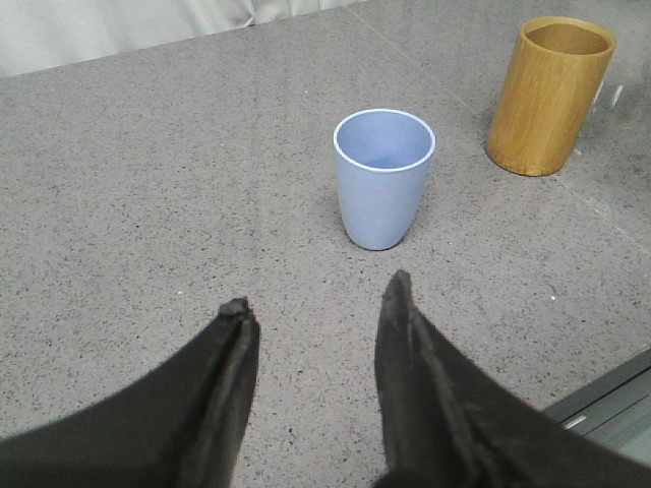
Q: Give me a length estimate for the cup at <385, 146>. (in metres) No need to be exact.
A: 0.12m
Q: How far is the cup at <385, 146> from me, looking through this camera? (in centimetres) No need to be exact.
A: 43cm
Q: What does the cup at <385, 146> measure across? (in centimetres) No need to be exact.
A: 7cm
